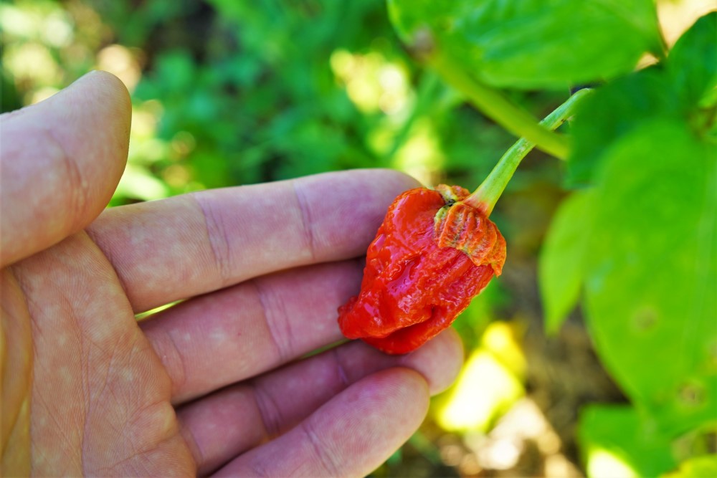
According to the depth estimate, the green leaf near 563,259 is 22.2 cm from the camera.
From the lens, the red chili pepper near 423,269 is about 19.5 cm away.
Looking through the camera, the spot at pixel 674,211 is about 15.2 cm away.
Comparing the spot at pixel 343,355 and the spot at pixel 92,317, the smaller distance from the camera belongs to the spot at pixel 92,317.
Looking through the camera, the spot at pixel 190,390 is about 22.9 cm away.
